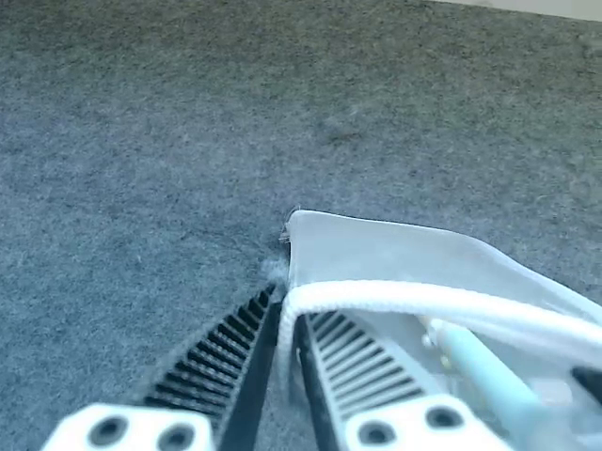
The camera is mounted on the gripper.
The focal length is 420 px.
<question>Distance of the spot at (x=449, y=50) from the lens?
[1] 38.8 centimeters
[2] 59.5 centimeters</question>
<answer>[1] 38.8 centimeters</answer>
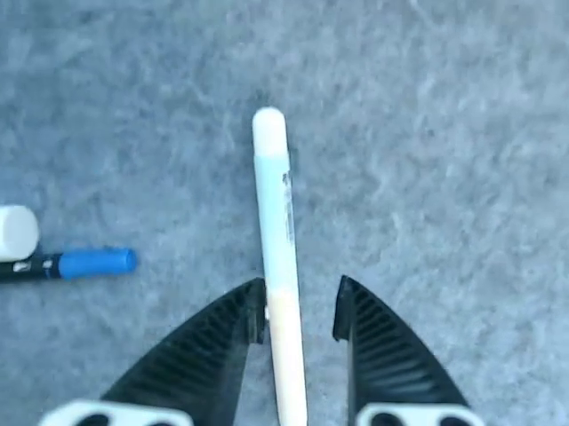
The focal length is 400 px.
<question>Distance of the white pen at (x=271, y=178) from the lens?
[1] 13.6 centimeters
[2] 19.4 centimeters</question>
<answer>[1] 13.6 centimeters</answer>
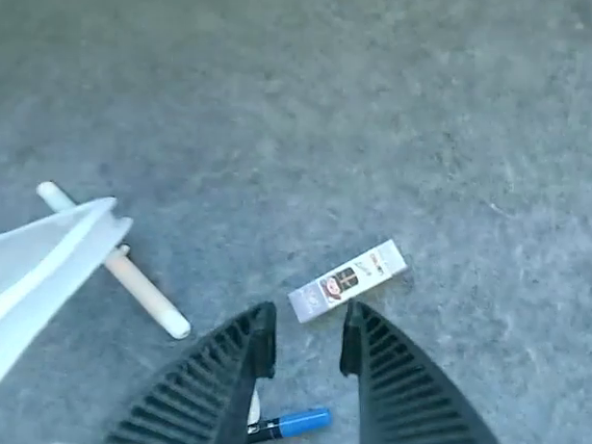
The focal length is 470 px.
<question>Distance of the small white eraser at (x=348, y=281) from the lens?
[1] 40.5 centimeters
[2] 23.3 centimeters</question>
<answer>[2] 23.3 centimeters</answer>
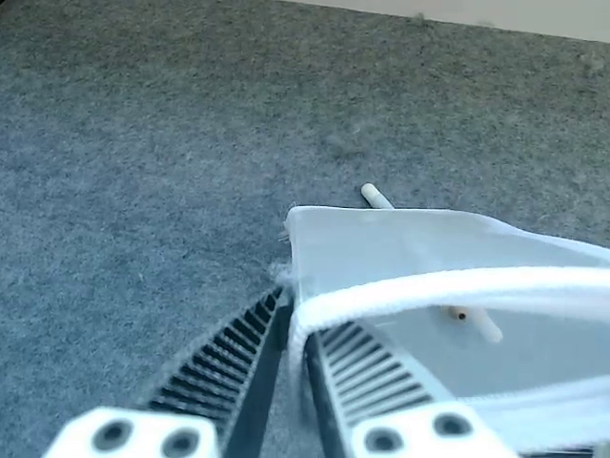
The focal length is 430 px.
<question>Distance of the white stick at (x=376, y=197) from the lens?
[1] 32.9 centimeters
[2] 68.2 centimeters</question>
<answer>[1] 32.9 centimeters</answer>
